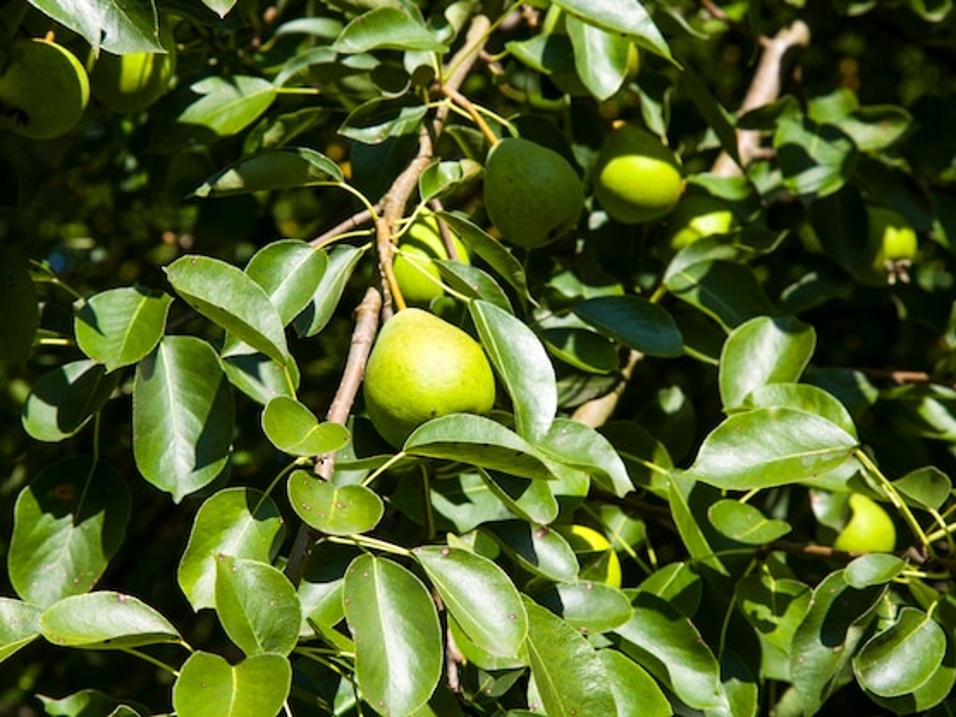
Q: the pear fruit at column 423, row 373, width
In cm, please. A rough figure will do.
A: ~5 cm
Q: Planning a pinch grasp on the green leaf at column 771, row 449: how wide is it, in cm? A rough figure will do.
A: ~3 cm
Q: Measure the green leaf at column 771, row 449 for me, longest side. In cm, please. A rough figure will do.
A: ~7 cm
